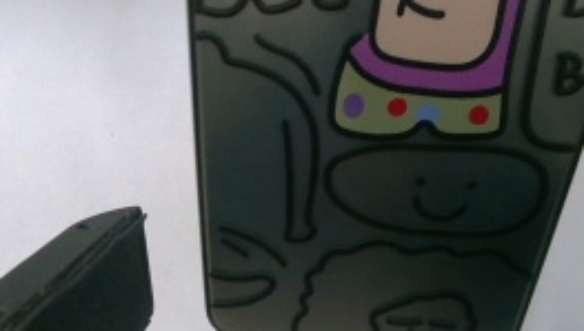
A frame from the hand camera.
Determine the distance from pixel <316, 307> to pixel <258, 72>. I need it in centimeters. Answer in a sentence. That's roughly 5.7 cm.
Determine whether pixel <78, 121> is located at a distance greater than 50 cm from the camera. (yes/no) no
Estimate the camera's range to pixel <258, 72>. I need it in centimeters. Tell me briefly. Approximately 9.4 cm.
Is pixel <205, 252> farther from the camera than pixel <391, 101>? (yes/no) yes
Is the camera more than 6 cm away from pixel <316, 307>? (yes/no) yes
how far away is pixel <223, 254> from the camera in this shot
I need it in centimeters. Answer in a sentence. Pixel <223, 254> sits about 11.1 cm away.
